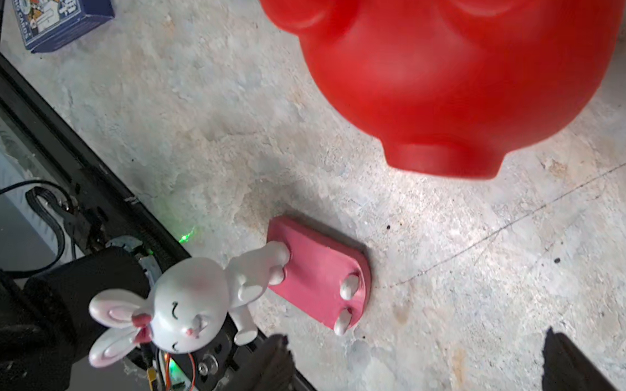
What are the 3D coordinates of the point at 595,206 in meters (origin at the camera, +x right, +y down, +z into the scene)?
(0.128, 0.007, 0.147)

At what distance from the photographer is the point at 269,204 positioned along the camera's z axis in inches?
10.45

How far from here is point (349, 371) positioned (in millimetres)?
262

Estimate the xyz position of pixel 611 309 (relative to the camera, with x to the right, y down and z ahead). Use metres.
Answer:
(0.139, 0.052, 0.155)

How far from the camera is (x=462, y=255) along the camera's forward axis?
0.19m

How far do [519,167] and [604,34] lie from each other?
97 mm

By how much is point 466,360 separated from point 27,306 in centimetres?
27.3

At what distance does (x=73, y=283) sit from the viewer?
0.31 metres

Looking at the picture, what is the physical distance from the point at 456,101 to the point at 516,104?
0.01m

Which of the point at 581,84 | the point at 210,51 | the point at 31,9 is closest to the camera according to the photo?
the point at 581,84

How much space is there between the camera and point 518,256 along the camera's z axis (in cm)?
17.5

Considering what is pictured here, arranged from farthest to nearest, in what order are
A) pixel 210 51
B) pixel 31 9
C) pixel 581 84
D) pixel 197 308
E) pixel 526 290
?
pixel 31 9 → pixel 210 51 → pixel 197 308 → pixel 526 290 → pixel 581 84

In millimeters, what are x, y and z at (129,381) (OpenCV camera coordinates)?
(-165, 162, 440)

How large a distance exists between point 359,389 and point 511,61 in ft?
0.78

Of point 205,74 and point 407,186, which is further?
point 205,74

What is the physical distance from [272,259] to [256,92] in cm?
9.7

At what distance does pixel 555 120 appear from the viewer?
0.09 m

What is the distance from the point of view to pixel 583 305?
16.2 centimetres

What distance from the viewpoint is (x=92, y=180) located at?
0.37m

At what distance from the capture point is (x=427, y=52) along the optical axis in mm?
80

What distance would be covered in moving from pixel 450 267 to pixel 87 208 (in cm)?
31.8

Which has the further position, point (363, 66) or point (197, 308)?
point (197, 308)
